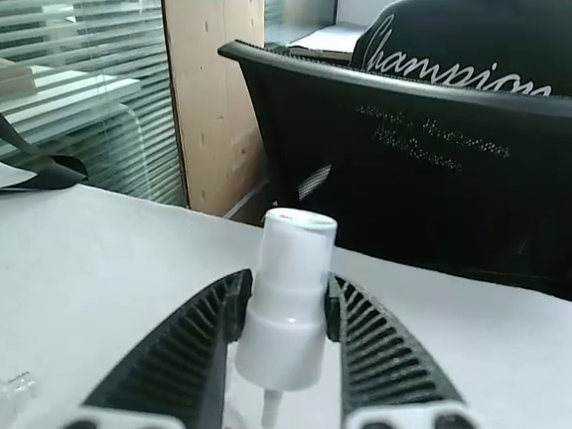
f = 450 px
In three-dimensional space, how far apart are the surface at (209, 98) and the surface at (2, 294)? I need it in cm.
Looks like 91.7 cm.
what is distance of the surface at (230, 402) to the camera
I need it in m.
It's 0.316 m away.
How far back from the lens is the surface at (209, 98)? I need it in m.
I'd estimate 1.243 m.
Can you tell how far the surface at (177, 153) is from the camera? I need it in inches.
Roughly 50.0 in.
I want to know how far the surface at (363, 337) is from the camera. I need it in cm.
Approximately 10.5 cm.
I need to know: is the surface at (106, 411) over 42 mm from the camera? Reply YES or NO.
YES
